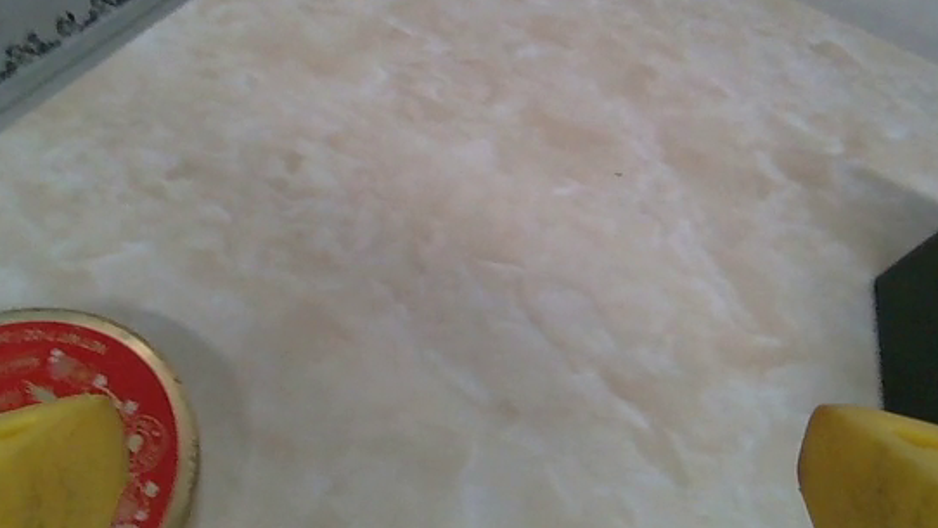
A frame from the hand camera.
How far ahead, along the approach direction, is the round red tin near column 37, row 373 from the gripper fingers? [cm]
8.2 centimetres
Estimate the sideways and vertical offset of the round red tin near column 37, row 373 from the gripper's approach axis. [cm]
12.4 centimetres left and 6.3 centimetres down
